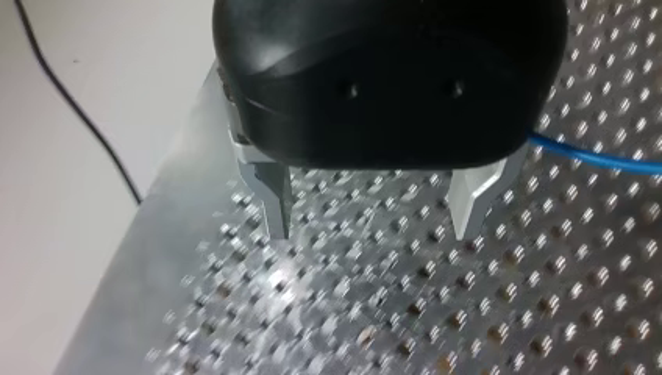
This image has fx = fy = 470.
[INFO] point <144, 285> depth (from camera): 262 millimetres
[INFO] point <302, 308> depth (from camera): 245 millimetres
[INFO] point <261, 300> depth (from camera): 249 millimetres
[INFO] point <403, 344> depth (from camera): 231 millimetres
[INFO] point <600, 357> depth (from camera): 218 millimetres
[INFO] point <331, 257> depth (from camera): 254 millimetres
